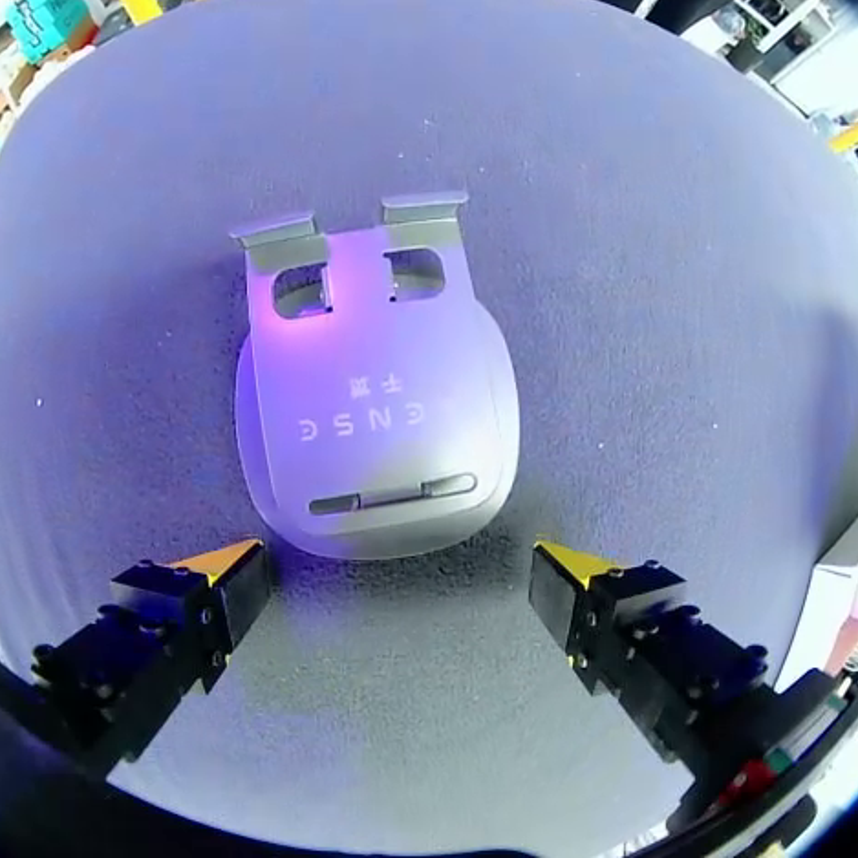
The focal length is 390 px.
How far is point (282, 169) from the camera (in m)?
0.110
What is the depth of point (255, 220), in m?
0.109
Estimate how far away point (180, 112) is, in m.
0.108
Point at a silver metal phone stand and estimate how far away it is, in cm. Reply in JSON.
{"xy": [375, 421], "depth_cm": 9.2}
